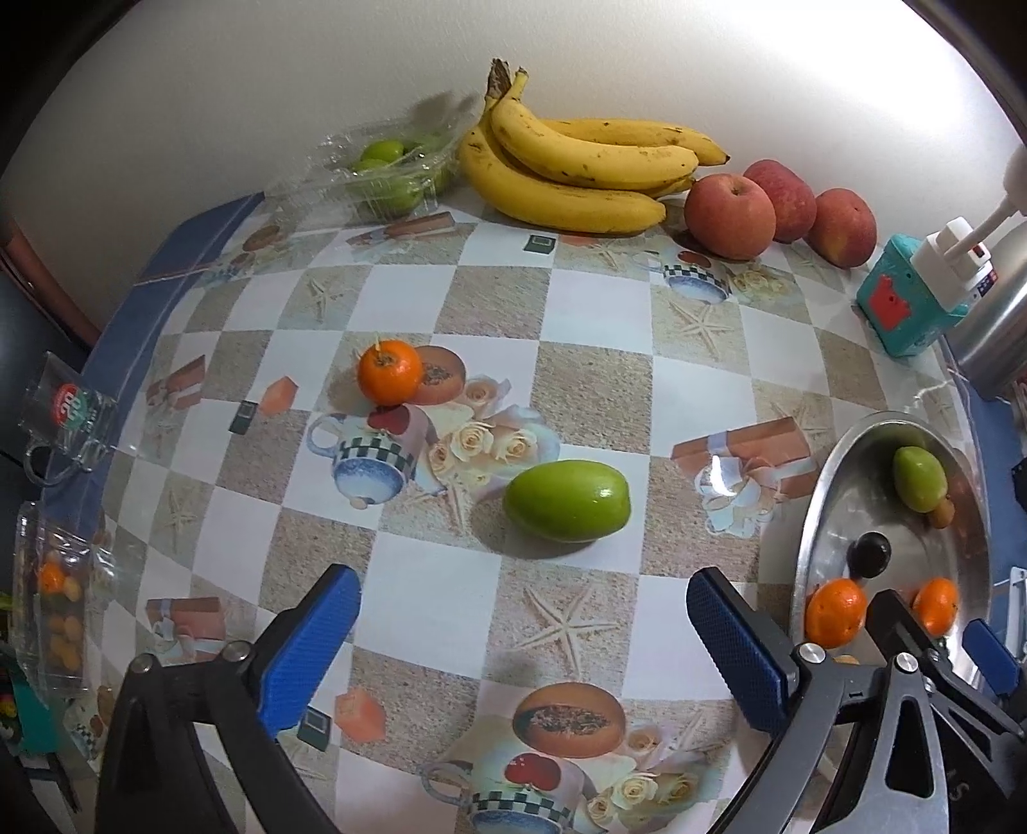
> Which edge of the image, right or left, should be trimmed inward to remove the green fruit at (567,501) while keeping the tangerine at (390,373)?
right
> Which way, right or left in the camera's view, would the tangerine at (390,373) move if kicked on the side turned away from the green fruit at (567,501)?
right
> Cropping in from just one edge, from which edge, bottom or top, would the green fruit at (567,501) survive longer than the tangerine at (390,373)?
top
